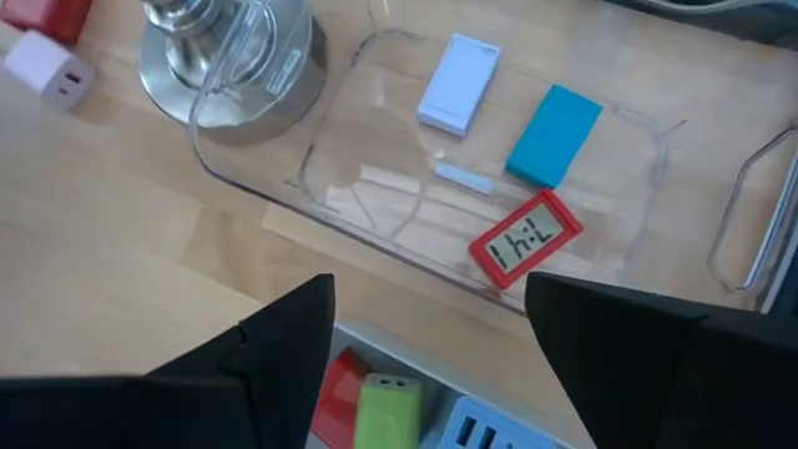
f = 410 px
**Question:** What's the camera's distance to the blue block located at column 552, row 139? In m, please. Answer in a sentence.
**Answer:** From the viewpoint of this photo, the blue block located at column 552, row 139 is 0.254 m away.

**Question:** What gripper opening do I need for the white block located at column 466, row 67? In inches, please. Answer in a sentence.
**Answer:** The width across the white block located at column 466, row 67 works out to 1.4 in.

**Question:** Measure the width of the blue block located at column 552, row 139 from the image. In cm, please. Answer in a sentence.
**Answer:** In reality, the blue block located at column 552, row 139 is 3.4 cm wide.

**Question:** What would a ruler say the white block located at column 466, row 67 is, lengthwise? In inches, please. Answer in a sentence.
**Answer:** Based on the photo, the length of the white block located at column 466, row 67 is estimated at 2.5 in.

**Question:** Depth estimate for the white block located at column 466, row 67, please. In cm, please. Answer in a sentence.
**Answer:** The white block located at column 466, row 67 appears at a camera distance of 26.8 cm.

